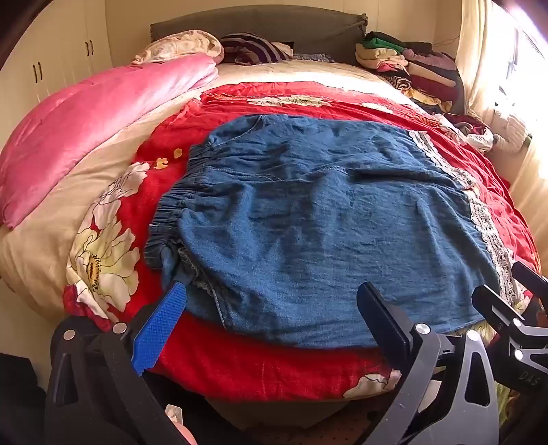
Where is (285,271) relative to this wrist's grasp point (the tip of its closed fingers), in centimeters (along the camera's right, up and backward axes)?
(1.1, -0.4, -4.4)

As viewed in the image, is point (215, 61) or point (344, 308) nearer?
point (344, 308)

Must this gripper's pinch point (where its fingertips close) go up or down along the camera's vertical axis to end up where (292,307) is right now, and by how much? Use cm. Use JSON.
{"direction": "down", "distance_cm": 2.9}

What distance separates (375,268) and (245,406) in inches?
6.90

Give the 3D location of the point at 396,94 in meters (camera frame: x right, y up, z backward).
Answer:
(0.585, 0.618, -0.720)

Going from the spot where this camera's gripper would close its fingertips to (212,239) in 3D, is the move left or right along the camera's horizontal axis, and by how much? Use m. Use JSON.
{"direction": "left", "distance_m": 0.050}

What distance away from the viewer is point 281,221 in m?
0.20

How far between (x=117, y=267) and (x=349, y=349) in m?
0.24

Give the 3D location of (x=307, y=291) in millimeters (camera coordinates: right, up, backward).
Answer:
(29, -54, -165)

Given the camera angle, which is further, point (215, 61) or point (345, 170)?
point (215, 61)

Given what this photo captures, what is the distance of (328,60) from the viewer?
53.51 inches

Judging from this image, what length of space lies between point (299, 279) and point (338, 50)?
214.1 cm

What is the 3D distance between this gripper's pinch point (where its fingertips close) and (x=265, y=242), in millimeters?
65

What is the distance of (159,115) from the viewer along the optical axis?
498mm

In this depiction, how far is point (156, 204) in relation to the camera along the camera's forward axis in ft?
0.73

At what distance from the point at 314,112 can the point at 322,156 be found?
18.6 cm

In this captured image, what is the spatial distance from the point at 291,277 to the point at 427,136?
1.578 ft

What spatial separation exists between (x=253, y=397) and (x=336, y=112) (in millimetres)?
523

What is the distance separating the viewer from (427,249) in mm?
186

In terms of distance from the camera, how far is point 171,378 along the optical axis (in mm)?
136

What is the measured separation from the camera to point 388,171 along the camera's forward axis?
24.3 cm

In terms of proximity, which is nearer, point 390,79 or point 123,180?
point 123,180

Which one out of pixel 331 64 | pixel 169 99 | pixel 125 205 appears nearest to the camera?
pixel 125 205

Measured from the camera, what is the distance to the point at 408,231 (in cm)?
20.1

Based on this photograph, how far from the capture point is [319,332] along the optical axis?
147 millimetres

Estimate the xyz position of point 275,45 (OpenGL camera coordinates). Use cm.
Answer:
(3.3, 149.7, -126.4)

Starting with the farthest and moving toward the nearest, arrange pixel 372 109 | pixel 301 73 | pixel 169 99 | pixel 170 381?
pixel 301 73
pixel 169 99
pixel 372 109
pixel 170 381
